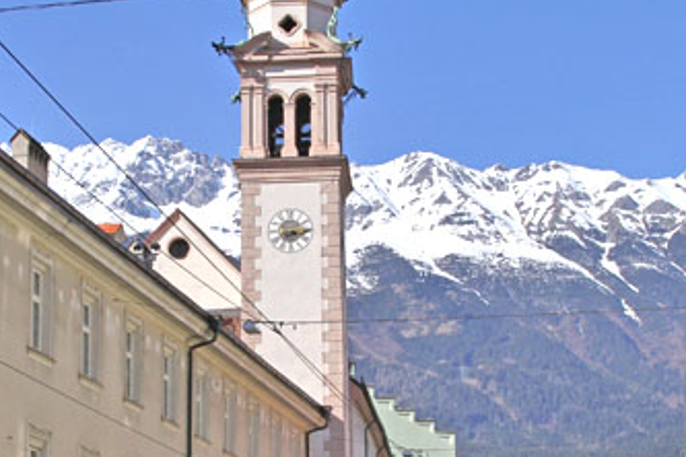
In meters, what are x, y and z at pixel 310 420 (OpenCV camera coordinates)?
(-1.05, 6.10, 57.67)

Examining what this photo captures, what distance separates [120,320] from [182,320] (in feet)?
12.4

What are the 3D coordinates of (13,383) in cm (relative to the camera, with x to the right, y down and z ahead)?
(-567, 268, 3114)

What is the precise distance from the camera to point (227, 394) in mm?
47046

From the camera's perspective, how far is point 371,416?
239 ft

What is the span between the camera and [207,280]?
63948 millimetres

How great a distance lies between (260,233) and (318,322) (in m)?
3.67

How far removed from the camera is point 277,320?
62.0 metres

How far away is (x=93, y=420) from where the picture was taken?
116ft

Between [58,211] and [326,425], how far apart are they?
27652 mm

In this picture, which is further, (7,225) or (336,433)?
(336,433)

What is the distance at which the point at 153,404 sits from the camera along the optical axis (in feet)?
130

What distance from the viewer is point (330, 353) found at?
61122 mm

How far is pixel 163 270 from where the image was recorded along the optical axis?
64.1 m

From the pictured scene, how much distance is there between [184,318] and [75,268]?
6846 millimetres

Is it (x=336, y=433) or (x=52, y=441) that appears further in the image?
(x=336, y=433)

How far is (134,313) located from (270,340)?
2319 cm

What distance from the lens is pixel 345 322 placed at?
61.9 m

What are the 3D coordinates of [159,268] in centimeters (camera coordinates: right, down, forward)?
(-645, 141, 6394)

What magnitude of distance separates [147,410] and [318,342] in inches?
891
